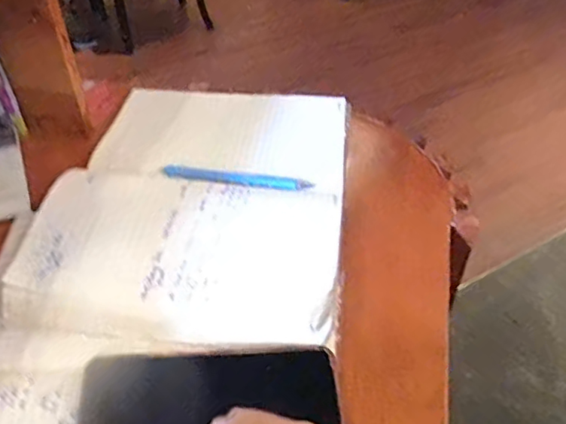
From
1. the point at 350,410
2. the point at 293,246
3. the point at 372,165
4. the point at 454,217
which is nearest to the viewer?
the point at 350,410

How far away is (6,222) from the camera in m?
0.497

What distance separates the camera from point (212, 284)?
428 mm

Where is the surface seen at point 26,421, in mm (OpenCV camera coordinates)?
(-166, 136, 354)

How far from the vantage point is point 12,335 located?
397 mm

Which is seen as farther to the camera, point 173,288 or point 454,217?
point 454,217

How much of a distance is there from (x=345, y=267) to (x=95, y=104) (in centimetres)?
37.2

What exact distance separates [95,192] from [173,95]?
196 millimetres

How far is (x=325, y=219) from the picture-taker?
48.3 cm

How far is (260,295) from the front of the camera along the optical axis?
41.7cm

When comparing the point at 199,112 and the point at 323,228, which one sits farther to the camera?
the point at 199,112

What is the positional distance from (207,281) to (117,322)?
0.073m

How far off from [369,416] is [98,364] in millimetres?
184

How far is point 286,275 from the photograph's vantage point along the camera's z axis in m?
0.427

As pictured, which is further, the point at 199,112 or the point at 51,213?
the point at 199,112

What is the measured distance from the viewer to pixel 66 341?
1.289ft

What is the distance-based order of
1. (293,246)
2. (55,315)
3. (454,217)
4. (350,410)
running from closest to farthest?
1. (350,410)
2. (55,315)
3. (293,246)
4. (454,217)

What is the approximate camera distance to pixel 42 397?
14.31 inches

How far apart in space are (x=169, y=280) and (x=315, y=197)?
0.507 feet

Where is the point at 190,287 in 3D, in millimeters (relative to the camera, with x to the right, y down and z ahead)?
(-71, 58, 428)

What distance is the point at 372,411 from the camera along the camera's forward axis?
1.205ft

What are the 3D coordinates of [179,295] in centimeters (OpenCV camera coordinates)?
(-7.9, 6.4, 42.2)

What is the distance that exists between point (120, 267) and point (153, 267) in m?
0.026
